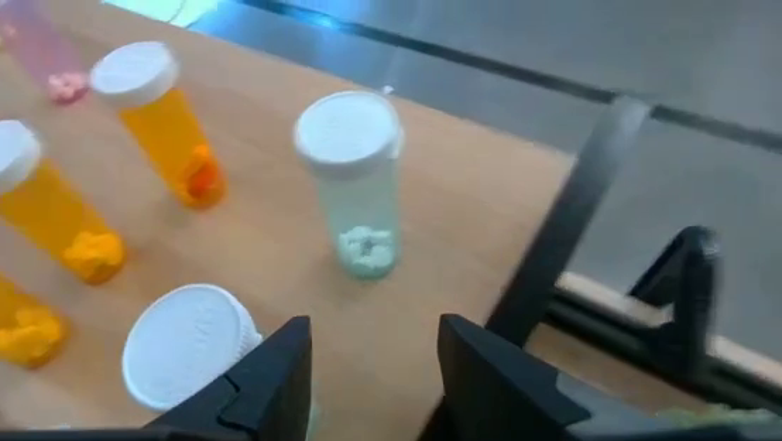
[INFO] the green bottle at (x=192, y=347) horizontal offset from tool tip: left: 39mm
